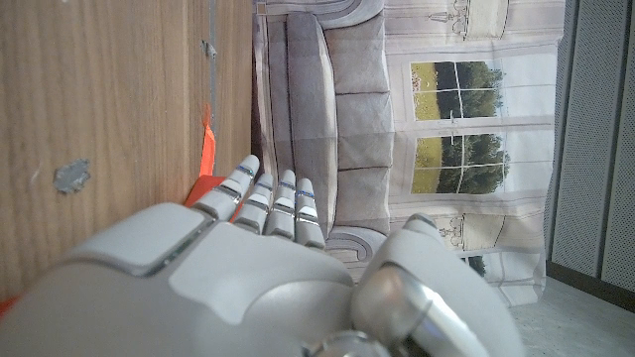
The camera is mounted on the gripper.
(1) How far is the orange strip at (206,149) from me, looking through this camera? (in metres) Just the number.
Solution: 0.315
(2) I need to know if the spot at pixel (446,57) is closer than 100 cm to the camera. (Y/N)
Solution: Y
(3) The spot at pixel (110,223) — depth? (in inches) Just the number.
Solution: 6.3
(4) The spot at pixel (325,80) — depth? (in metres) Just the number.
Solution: 0.578
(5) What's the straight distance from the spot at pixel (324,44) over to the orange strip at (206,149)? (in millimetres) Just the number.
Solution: 439
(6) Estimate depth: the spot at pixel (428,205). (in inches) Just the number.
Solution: 25.6
